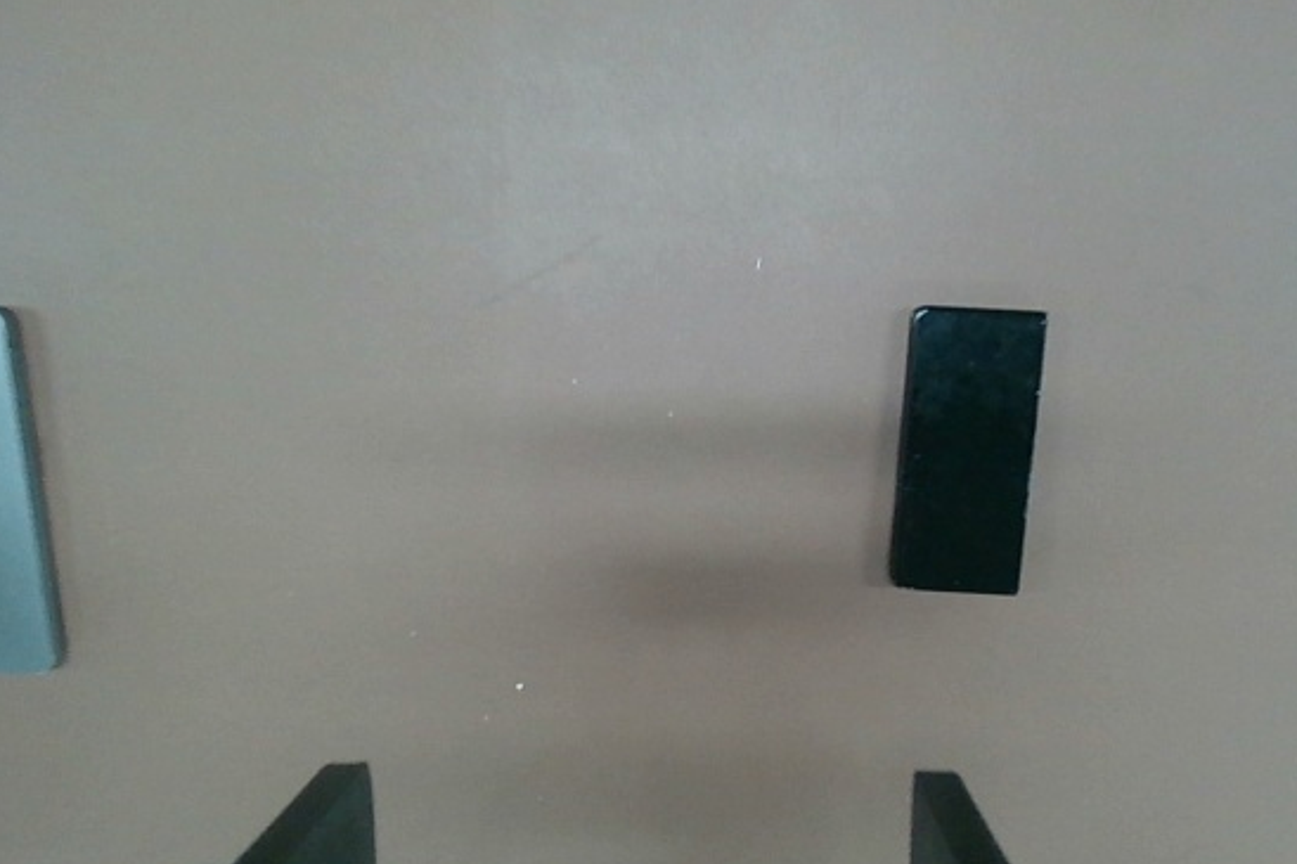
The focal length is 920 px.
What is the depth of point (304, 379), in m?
0.503
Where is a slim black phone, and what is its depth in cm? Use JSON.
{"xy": [971, 448], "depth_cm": 50.1}
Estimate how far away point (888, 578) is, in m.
0.523
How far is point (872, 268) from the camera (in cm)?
49.1
